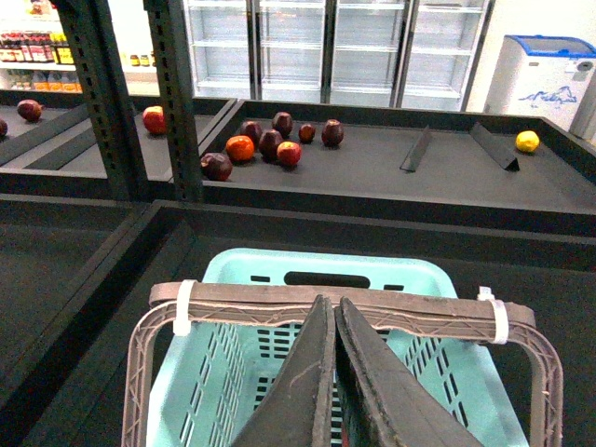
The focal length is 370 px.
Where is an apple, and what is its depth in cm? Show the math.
Pixel: (289, 151)
Edge pixels: (277, 154), (301, 154)
Span in pixels = 301 - 277 = 24 px
Physical span: about 7.4 cm
Distance = focal length * physical span / span in pixels = 370 * 7.4 / 24 = 114.1 cm
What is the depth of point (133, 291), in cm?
65.0
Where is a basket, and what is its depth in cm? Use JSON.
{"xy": [218, 372], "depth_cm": 41.1}
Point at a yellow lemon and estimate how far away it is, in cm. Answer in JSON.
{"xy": [526, 142], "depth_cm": 126.0}
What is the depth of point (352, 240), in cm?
77.9
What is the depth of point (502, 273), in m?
0.74
